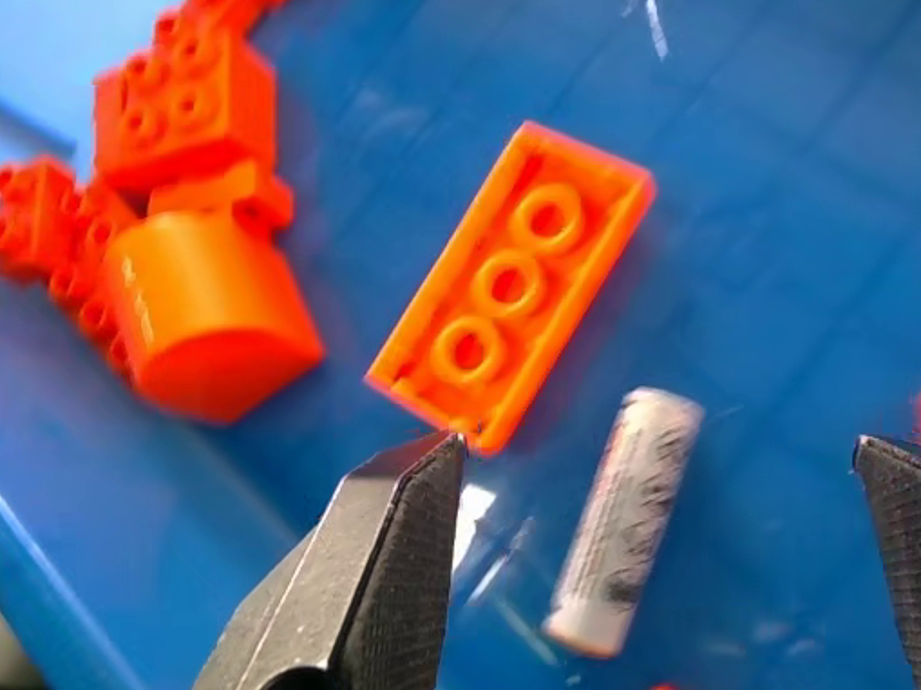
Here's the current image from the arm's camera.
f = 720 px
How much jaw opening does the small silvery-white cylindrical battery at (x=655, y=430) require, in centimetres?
1.5

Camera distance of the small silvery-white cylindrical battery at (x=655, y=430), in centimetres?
13.5

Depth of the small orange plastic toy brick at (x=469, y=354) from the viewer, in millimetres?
149

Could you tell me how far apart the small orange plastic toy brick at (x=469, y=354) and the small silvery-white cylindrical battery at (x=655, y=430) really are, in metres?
0.042

